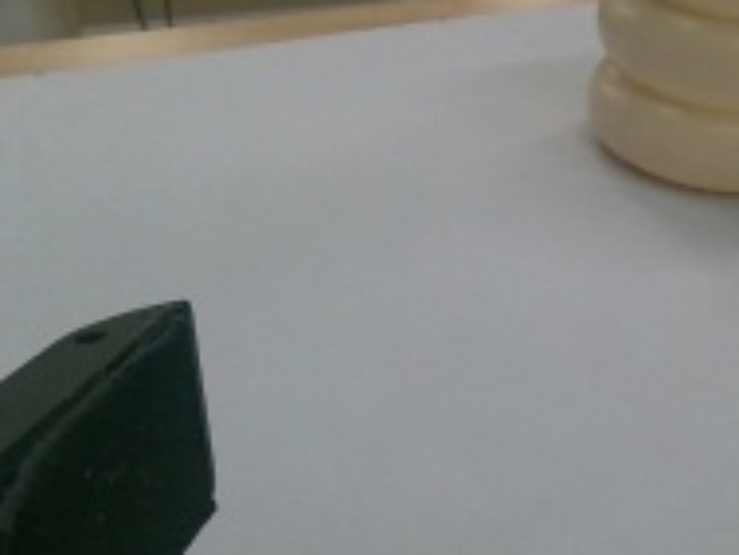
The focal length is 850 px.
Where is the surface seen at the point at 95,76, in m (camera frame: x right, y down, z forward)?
(-0.113, -0.086, 0.394)

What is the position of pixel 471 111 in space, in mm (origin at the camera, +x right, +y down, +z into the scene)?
(45, -71, 365)

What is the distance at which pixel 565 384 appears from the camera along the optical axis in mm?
217

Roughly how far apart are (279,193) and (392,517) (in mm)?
150

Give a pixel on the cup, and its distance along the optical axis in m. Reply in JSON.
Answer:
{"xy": [725, 33], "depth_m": 0.271}

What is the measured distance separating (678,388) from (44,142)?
0.247m

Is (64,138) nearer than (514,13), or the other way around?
(64,138)

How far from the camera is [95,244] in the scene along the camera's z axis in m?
0.279

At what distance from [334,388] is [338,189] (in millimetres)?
105

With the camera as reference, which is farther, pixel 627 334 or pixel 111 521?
pixel 627 334

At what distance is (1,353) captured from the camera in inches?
9.27

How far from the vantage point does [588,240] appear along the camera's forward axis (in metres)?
0.275

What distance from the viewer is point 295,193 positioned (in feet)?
1.002

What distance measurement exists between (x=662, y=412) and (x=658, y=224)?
9.8 centimetres

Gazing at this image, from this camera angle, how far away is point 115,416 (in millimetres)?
77

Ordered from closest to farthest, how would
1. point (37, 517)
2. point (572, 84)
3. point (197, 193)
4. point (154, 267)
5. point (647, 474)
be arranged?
point (37, 517) → point (647, 474) → point (154, 267) → point (197, 193) → point (572, 84)

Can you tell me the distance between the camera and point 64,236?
284mm

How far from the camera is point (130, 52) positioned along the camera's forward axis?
478 mm
